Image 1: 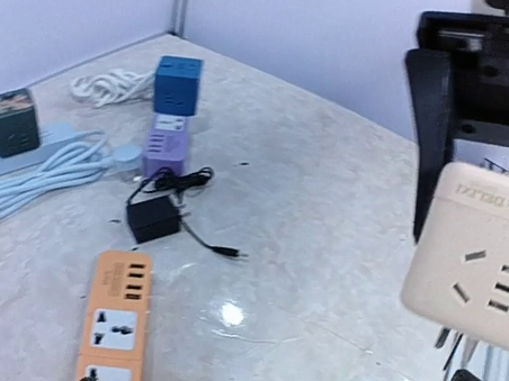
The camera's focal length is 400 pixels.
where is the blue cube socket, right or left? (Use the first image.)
left
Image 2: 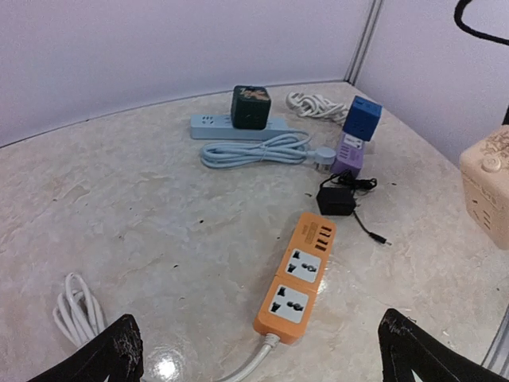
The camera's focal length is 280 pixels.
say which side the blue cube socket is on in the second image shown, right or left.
right
